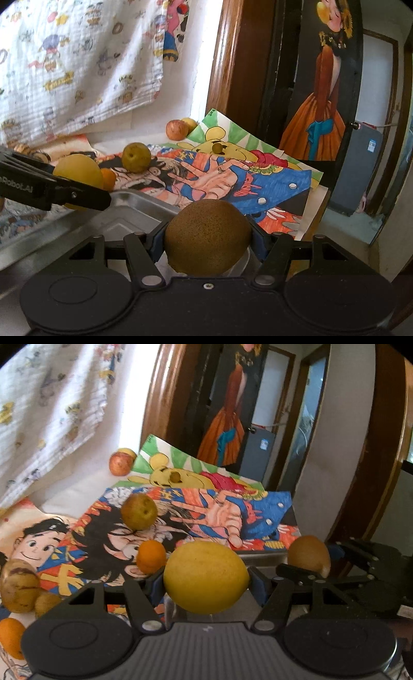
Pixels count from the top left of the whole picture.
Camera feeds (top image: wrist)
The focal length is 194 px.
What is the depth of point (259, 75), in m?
0.601
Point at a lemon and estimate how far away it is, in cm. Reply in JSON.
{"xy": [77, 173], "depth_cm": 14.1}
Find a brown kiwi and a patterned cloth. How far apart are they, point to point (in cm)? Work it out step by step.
Brown kiwi: pixel (208, 237), depth ≈ 10.3 cm
Patterned cloth: pixel (77, 64), depth ≈ 28.6 cm
Difference in the image plane ≈ 38.9 cm
Depth difference = 28.6 − 10.3 = 18.3 cm
Total distance = √(difference in the image plane² + depth difference²) = √(38.9² + 18.3²) = 43.0 cm
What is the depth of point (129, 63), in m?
0.381
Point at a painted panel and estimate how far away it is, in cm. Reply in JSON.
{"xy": [325, 90], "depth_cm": 77.3}
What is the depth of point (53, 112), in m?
0.293
